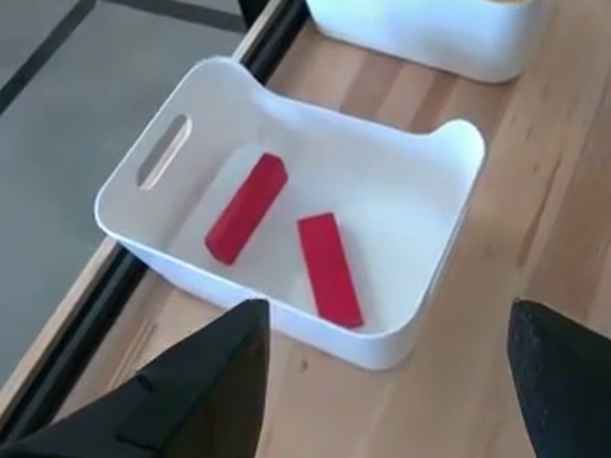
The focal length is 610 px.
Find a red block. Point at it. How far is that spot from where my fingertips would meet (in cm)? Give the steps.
Where the fingertips would meet: pixel (400, 332), depth ≈ 11.0 cm
Red block: pixel (234, 229), depth ≈ 39.2 cm
Forward = object depth - fingertip depth = 39.2 - 11.0 = 28.2 cm
Right of the fingertips ≈ -8.1 cm
Down from the fingertips ≈ -1.7 cm
Total distance = sqrt(forward^2 + right^2 + down^2) = sqrt(28.2^2 + (-8.1)^2 + (-1.7)^2) = 29.4 cm
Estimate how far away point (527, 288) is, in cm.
36.5
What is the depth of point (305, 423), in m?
0.344
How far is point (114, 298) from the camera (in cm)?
39.4
